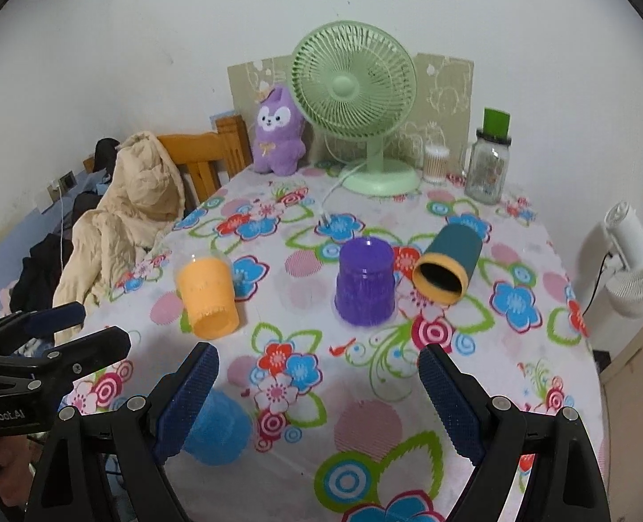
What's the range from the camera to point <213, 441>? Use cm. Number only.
15.3
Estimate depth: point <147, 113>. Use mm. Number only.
698
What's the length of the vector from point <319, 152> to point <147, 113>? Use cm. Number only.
63.1
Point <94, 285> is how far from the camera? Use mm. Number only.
454
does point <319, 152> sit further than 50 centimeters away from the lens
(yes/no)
yes
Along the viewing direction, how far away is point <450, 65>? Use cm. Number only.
42.7
